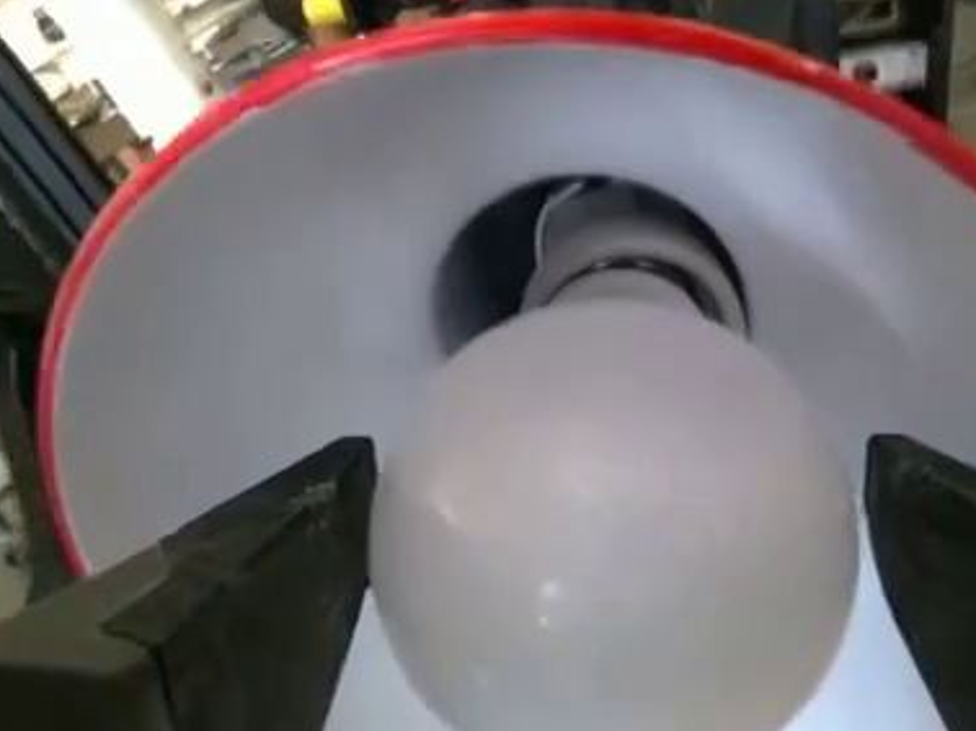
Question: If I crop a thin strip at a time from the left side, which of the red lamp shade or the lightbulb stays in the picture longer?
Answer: the lightbulb

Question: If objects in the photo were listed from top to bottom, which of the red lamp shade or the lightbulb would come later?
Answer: the lightbulb

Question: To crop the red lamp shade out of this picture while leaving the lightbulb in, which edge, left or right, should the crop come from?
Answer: left

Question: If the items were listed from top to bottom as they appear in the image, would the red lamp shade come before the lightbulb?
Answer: yes

